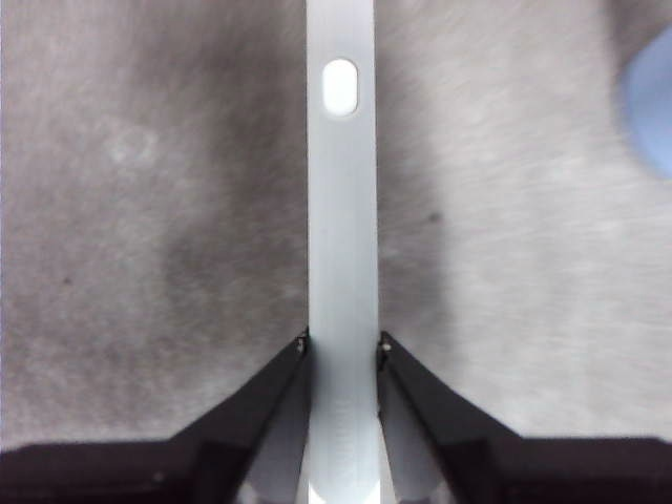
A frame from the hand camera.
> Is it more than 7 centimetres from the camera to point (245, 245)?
Yes.
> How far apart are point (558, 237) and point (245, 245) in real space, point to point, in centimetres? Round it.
Straight line: 11 centimetres.
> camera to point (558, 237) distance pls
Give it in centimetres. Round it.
That's 17 centimetres.
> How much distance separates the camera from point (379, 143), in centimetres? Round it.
Roughly 16 centimetres from the viewpoint.
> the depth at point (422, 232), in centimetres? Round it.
16 centimetres or so.
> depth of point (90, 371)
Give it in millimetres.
I'd estimate 143 millimetres.
